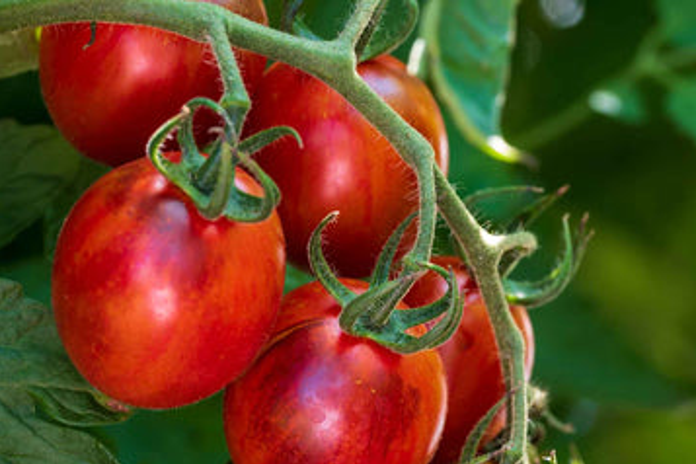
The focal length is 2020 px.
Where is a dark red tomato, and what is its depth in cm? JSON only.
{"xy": [162, 289], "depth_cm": 28.8}
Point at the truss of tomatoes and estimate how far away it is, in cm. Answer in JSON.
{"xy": [340, 404], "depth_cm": 30.5}
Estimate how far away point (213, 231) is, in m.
0.287
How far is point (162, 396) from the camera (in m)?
0.300
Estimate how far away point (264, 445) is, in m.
0.309
